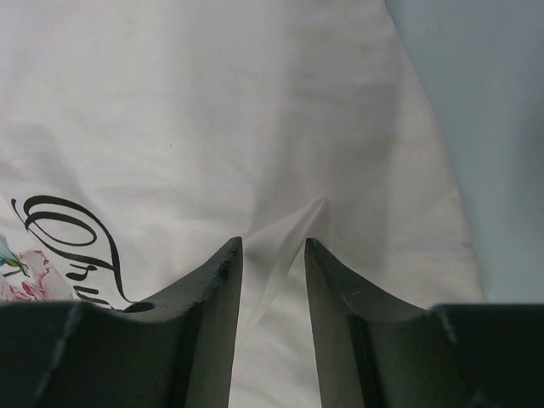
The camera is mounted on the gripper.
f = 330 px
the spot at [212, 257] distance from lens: 12 centimeters
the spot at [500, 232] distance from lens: 12 centimeters
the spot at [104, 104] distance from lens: 16 centimeters
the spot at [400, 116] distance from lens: 12 centimeters
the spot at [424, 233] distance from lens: 13 centimeters
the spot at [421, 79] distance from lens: 11 centimeters
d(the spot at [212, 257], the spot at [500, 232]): 10 centimeters
